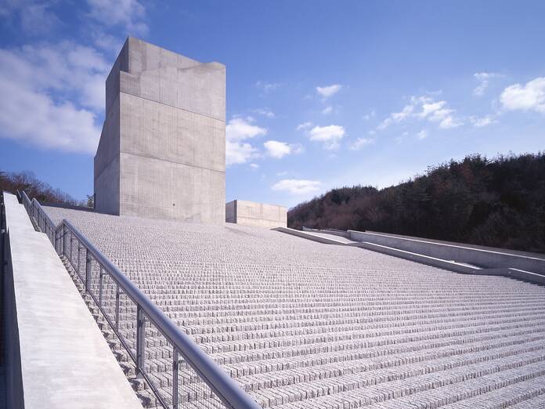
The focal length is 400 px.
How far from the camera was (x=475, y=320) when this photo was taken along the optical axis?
6.86m

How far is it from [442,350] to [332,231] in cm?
2066

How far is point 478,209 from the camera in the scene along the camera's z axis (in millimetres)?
27314

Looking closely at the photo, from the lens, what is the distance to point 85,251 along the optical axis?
4.94 metres

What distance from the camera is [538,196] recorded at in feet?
81.5

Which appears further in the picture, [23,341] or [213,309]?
[213,309]

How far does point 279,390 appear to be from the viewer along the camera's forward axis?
11.5ft

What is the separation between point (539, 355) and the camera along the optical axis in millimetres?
5339

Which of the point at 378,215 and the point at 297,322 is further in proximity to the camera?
the point at 378,215

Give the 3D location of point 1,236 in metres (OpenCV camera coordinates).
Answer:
(-8.15, 0.96, 12.37)

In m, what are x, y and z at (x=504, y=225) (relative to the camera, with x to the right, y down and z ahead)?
(14.15, 1.27, 24.38)

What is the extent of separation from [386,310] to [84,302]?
4.74m

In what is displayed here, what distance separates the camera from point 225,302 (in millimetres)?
6040

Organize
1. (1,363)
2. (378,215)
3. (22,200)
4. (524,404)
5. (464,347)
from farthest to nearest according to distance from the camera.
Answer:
(378,215)
(22,200)
(1,363)
(464,347)
(524,404)

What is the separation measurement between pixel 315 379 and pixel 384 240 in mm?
16102

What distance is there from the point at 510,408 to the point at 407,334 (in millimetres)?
1869

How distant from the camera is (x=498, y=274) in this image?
1256 centimetres

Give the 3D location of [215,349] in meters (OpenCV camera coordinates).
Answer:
(-0.59, 1.52, 4.25)

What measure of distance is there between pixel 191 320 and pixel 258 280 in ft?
9.84

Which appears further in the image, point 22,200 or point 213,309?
point 22,200

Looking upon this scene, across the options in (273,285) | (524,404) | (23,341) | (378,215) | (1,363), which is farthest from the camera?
(378,215)

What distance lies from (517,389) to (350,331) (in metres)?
1.95

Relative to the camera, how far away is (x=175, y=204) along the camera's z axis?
19857 mm
